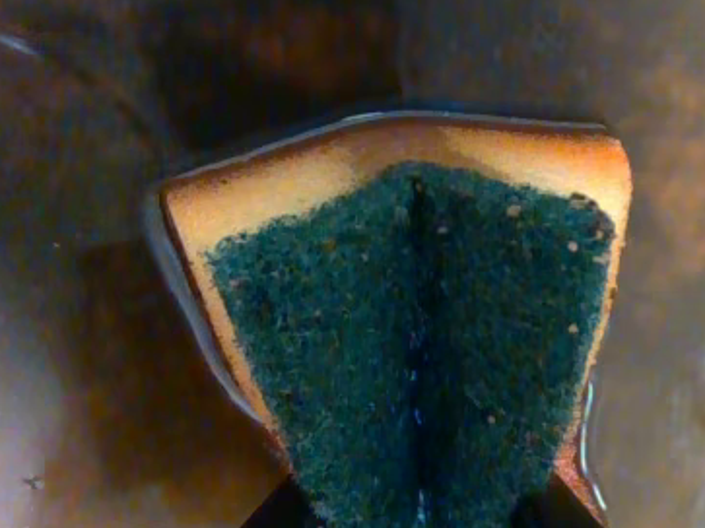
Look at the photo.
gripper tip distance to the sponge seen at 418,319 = 0.03 metres.
